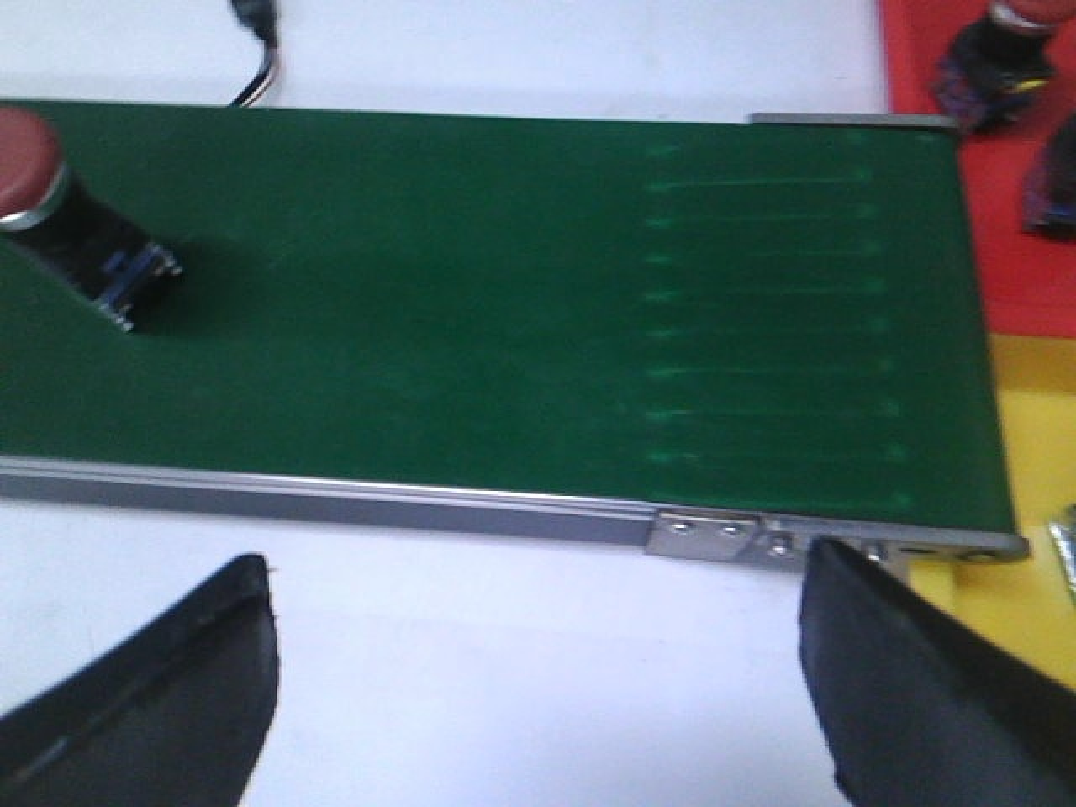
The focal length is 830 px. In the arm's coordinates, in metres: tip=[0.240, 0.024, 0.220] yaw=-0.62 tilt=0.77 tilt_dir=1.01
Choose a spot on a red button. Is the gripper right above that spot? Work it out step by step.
Red button: at (31, 158)
Where the gripper would land: (586, 696)
Error right in the image ≈ -0.141 m
Error up in the image ≈ 0.129 m
Image right, in the arm's axes = (cos(yaw), sin(yaw)) = (cos(-0.62), sin(-0.62)) = (0.814, -0.581)
Image up, in the arm's axes = (-sin(yaw), cos(yaw)) = (0.581, 0.814)
Move = error right × image right + error up × image up = -0.141 × (0.814, -0.581) + 0.129 × (0.581, 0.814) = (-0.040, 0.187) m
Goal = tip + move = (0.240, 0.024) + (-0.040, 0.187) = (0.200, 0.211) m
Distance to move = √((-0.040)² + 0.187²) = 0.191 m
Lined up (within 0.02 m)? 0.191 ≥ 0.02, so no
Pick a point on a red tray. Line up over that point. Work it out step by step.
Red tray: at (1026, 269)
Where the gripper would land: (586, 696)
Error right in the image ≈ 0.196 m
Error up in the image ≈ 0.169 m
Image right, in the arm's axes = (cos(yaw), sin(yaw)) = (cos(-0.62), sin(-0.62)) = (0.814, -0.581)
Image up, in the arm's axes = (-sin(yaw), cos(yaw)) = (0.581, 0.814)
Move = error right × image right + error up × image up = 0.196 × (0.814, -0.581) + 0.169 × (0.581, 0.814) = (0.258, 0.024) m
Goal = tip + move = (0.240, 0.024) + (0.258, 0.024) = (0.498, 0.048) m
Distance to move = √(0.258² + 0.024²) = 0.259 m
Lined up to begin with (within 0.02 m)? 0.259 ≥ 0.02, so no
